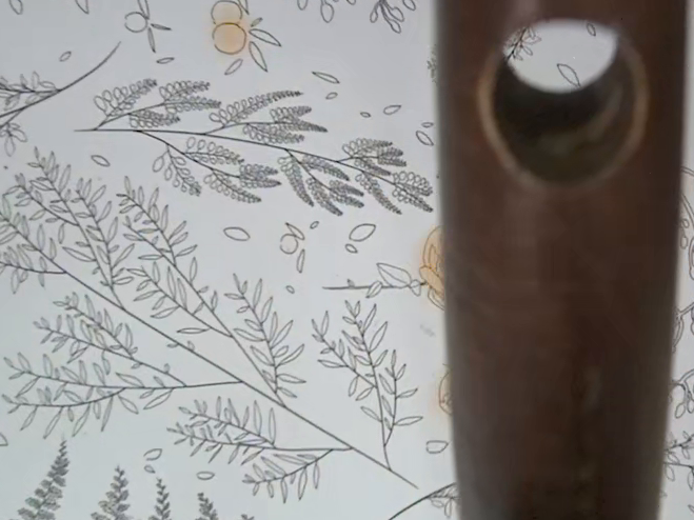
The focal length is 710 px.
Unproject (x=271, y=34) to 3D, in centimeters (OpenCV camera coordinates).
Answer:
(-2.2, -7.2, 25.4)

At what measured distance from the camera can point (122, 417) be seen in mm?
249

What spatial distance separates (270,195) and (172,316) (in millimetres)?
47

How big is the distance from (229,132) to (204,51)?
27 millimetres

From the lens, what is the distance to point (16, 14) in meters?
0.265

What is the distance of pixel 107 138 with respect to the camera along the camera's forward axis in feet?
0.845

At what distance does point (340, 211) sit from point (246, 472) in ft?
0.272

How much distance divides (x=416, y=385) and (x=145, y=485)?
87mm

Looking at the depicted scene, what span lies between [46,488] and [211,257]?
0.080m

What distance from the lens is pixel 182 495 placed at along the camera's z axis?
0.245 m

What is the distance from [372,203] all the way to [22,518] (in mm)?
137

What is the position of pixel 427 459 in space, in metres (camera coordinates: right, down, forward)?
(0.028, 0.061, 0.236)

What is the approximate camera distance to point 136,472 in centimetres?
24.7

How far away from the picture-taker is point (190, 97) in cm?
25.6

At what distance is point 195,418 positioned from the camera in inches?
9.70

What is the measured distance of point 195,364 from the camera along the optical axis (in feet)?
0.813

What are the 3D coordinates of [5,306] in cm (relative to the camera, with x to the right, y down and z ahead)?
(-9.9, 1.3, 25.6)

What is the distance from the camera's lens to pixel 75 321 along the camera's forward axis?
0.254 metres
